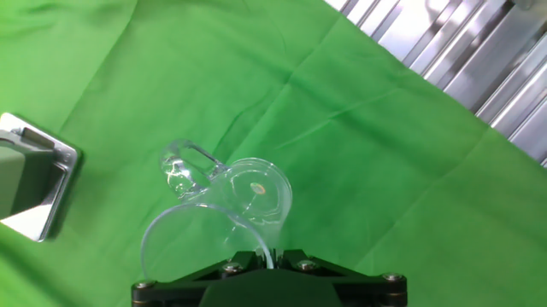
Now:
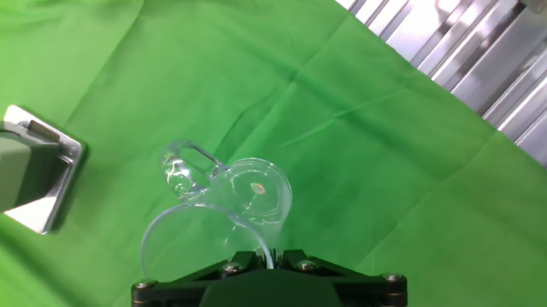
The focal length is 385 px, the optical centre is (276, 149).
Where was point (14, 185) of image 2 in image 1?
[9, 192]
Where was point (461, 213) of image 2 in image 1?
[456, 210]
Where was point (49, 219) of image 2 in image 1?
[46, 226]
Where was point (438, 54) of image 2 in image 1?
[429, 53]
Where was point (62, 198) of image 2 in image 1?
[58, 205]
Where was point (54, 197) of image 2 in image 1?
[50, 204]
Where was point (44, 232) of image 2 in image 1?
[41, 240]
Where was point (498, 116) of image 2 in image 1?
[491, 113]
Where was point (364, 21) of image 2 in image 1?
[356, 22]
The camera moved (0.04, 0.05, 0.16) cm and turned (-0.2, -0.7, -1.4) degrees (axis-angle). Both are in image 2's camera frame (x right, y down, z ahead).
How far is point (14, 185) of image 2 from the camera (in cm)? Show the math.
Match in image 1: (9, 192)
Lens distortion: small
Corrected for the turn = (9, 192) rotated by (0.2, 0.7, 1.4) degrees = (15, 184)
Parallax in x = 15 - 14 = 1 px, too small to triangulate
Depth by eye ≈ 39.6 cm
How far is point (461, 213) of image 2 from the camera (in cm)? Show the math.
Match in image 1: (456, 210)
Lens distortion: small
Corrected for the turn = (456, 210) rotated by (0.2, 0.7, 1.4) degrees = (460, 213)
Parallax in x = 460 - 461 = -1 px, too small to triangulate
Depth by eye ≈ 38.4 cm
